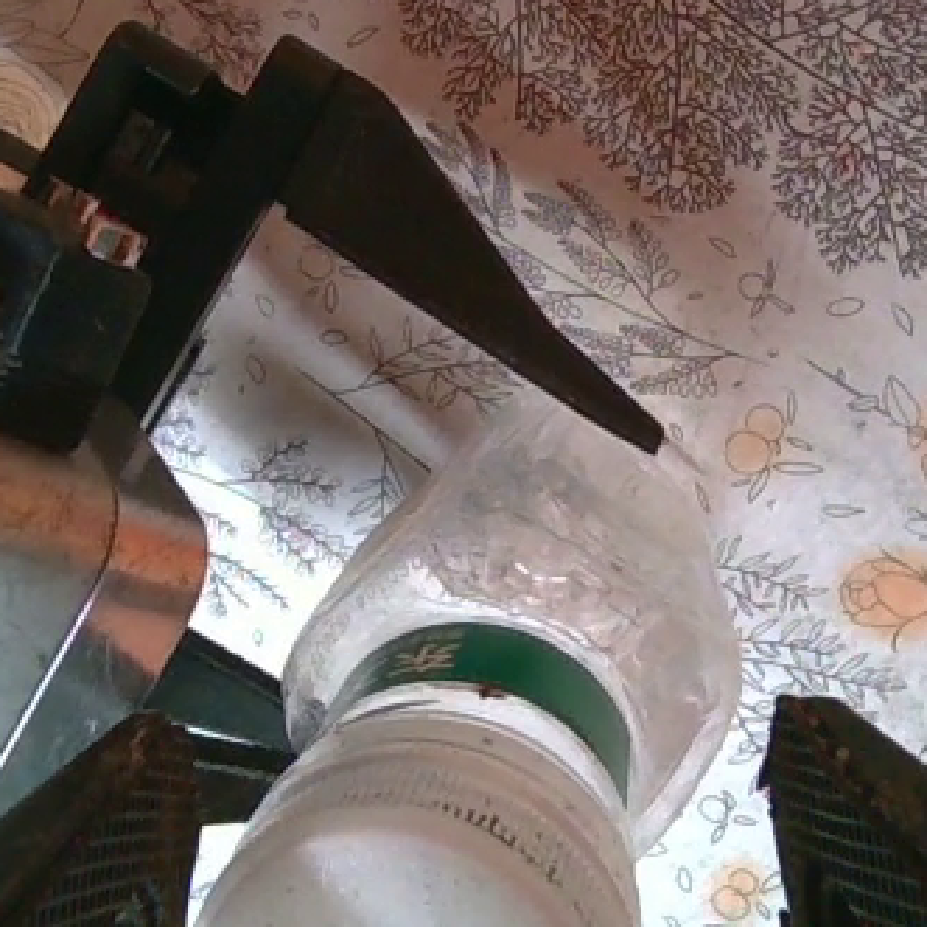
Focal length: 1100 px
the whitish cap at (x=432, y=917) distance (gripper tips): 1.4 cm
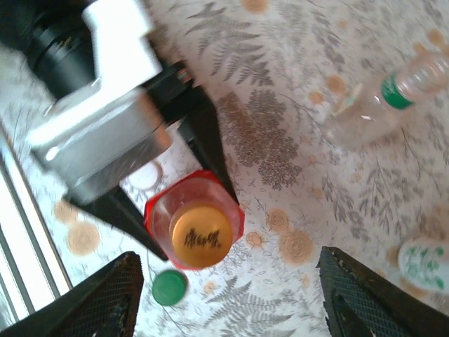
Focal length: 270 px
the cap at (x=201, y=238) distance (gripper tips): 3.2 cm
